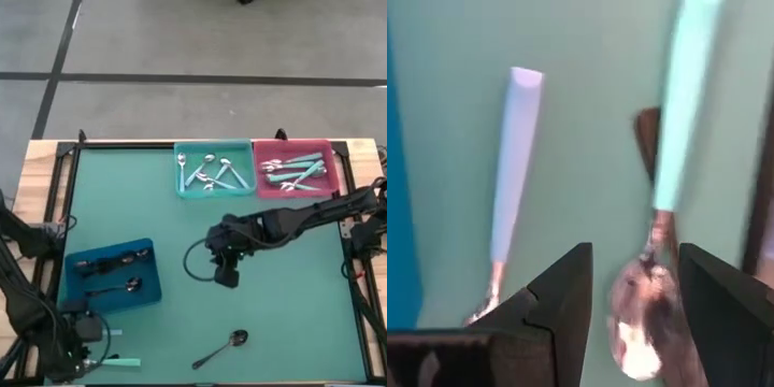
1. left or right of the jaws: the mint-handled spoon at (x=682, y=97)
The side of the gripper that the mint-handled spoon at (x=682, y=97) is on is the right.
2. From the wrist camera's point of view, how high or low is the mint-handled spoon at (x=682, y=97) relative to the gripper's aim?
Relative to where the jaws point in the wrist view, the mint-handled spoon at (x=682, y=97) is 0.043 m up.
